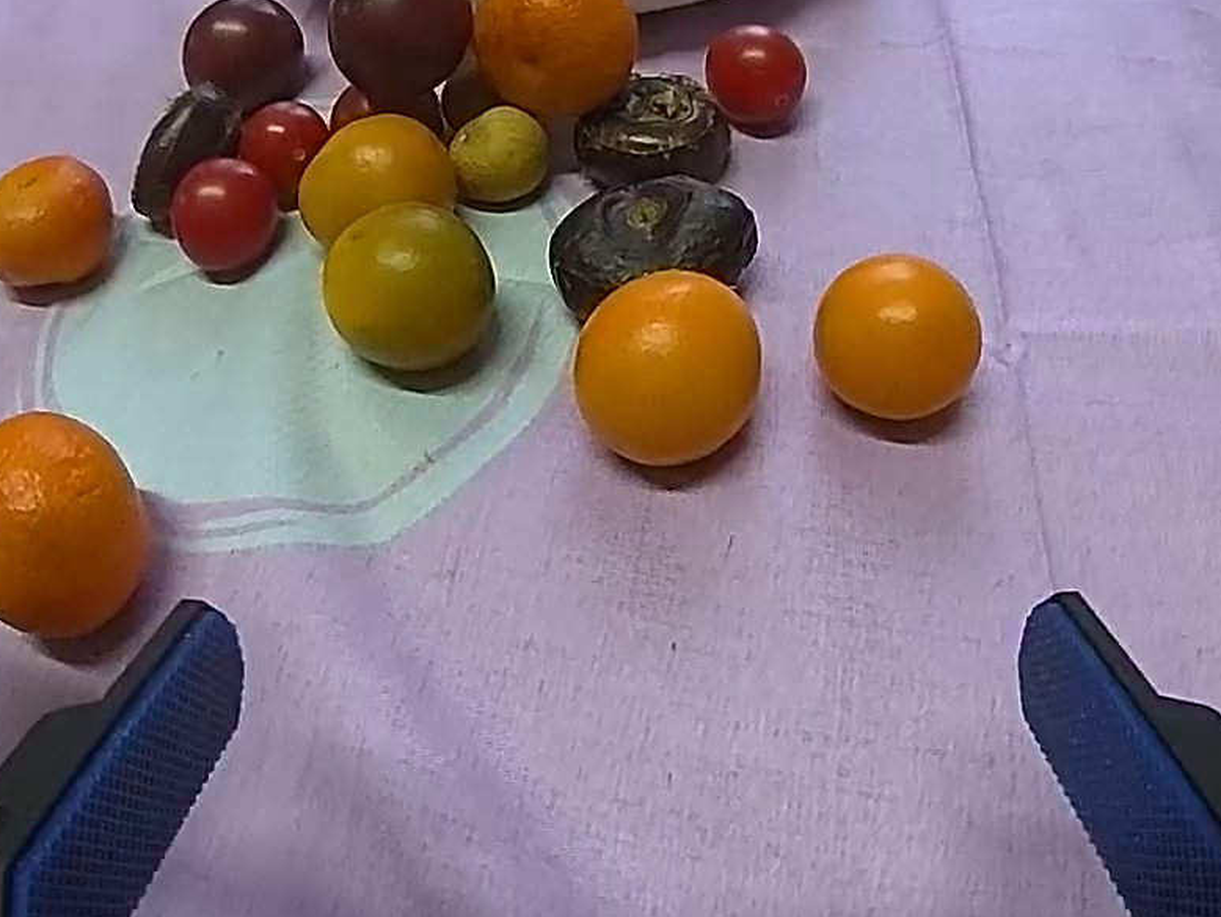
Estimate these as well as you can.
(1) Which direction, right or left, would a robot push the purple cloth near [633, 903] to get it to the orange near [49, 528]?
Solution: left
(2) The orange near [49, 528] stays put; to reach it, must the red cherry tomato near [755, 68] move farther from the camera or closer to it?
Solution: closer
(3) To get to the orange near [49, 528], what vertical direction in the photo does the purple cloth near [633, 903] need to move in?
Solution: up
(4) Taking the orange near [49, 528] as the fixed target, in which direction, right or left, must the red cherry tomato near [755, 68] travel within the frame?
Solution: left
